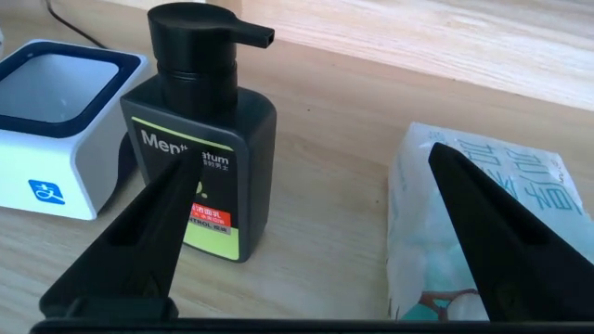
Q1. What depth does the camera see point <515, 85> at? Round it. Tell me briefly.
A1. About 0.37 metres.

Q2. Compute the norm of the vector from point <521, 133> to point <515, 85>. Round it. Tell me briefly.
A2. approx 0.09 metres

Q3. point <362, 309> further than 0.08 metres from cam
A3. yes

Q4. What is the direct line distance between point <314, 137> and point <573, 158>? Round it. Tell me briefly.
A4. About 0.26 metres, straight-line.

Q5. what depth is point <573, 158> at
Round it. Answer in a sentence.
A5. The camera is 0.30 metres from point <573, 158>.

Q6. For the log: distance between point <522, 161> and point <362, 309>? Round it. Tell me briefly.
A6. Looks like 0.14 metres.

